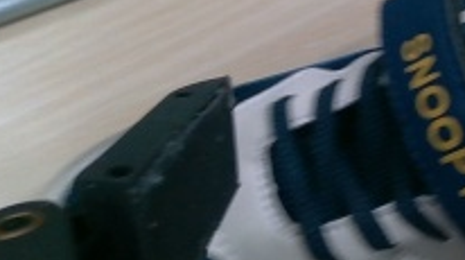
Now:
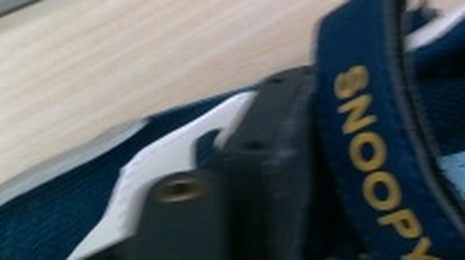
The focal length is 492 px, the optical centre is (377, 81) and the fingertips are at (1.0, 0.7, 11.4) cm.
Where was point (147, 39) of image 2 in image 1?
[209, 23]
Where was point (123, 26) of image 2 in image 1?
[187, 10]
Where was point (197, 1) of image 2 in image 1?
out of view
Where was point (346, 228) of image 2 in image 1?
[405, 168]
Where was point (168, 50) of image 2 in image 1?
[227, 34]
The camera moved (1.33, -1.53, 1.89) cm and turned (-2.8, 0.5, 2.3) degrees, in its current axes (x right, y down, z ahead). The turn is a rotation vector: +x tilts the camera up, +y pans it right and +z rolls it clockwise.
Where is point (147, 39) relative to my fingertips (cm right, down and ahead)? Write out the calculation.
Same point in image 1: (209, 23)
Lens distortion: small
With the camera's turn undone = (209, 23) rotated by (2.8, -0.5, -2.3) degrees = (200, 5)
Parallax in x = 200 − 147 = 53 px
Pixels from centre = 200 − 377 = -177 px
Depth = (focal length × move right − pixels from centre × move ahead) ÷ parallax = (492 × 1.33 − (-177) × 1.89) ÷ 53 = (654.36 − (-334.53)) ÷ 53 = 988.89 ÷ 53 = 18.7 cm
Right of the camera = (x − centre x) × depth ÷ focal length = (147 − 377) × 18.7 ÷ 492 = -8.7 cm
Down from the camera = (y − centre y) × depth ÷ focal length = (39 − 81) × 18.7 ÷ 492 = -1.6 cm
From the fingertips = (right, down, depth) − fingertips = (-8.7, -1.6, 18.7) − (1.0, 0.7, 11.4) = (-9.7, -2.3, 7.3) cm
Between the fingers? no
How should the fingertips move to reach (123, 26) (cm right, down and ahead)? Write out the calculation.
Same point in image 1: (187, 10)
Lens distortion: small
With the camera's turn undone = (187, 10) rotated by (2.8, -0.5, -2.3) degrees = (177, -7)
Parallax in x = 177 − 123 = 54 px
Pixels from centre = 177 − 377 = -200 px
Depth = (focal length × move right − pixels from centre × move ahead) ÷ parallax = (492 × 1.33 − (-200) × 1.89) ÷ 54 = (654.36 − (-378)) ÷ 54 = 1032.36 ÷ 54 = 19.1 cm
Right of the camera ≈ -10.0 cm
Down from the camera ≈ -2.2 cm
From the fingertips = (right, down, depth) − fingertips = (-10.0, -2.2, 19.1) − (1.0, 0.7, 11.4) = (-11.0, -2.9, 7.7) cm
Between the fingers? no
